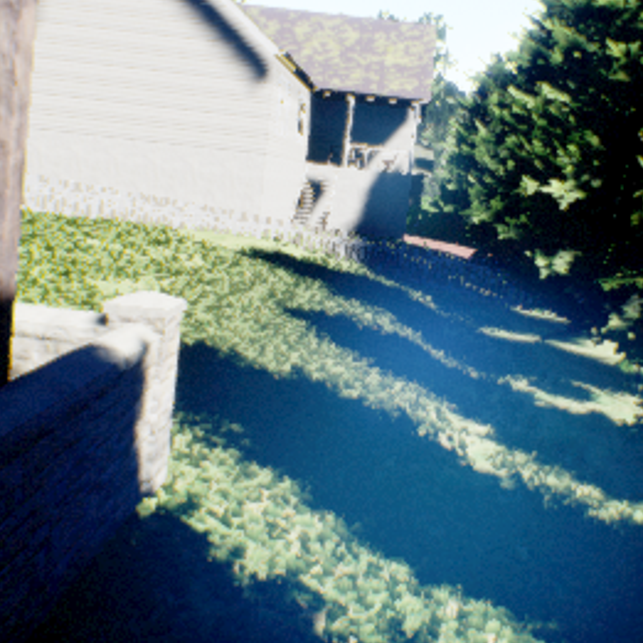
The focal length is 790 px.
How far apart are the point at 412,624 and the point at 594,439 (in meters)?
7.26

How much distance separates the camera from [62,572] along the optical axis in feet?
15.0

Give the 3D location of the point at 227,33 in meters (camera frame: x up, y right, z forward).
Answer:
(9.58, -3.00, 25.75)

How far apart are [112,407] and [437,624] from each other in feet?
8.47

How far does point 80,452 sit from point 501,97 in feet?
152

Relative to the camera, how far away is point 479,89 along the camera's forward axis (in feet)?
157

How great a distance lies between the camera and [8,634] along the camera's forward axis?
400cm

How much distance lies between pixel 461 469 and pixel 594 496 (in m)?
1.59

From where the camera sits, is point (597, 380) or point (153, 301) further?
point (597, 380)

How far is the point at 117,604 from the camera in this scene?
4.94 m

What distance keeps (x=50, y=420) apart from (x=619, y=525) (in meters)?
6.38

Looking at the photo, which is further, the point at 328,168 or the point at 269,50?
the point at 328,168

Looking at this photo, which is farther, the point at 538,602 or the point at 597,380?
the point at 597,380

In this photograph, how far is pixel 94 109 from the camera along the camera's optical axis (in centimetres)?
2664

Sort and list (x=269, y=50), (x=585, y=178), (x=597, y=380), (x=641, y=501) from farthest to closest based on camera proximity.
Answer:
(x=269, y=50)
(x=597, y=380)
(x=585, y=178)
(x=641, y=501)

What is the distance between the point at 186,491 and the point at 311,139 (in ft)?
108

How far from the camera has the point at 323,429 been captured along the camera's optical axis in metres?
9.15

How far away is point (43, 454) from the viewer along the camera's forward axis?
4.07 metres

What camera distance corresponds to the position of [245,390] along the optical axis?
10200mm

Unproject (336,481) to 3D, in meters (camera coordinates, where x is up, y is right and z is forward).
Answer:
(-1.50, 0.19, 7.75)

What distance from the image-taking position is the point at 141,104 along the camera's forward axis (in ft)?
86.8

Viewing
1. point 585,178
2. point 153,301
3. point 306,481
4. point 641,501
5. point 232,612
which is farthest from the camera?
point 585,178

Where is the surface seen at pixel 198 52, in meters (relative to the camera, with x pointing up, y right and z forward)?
(8.95, -3.97, 25.96)
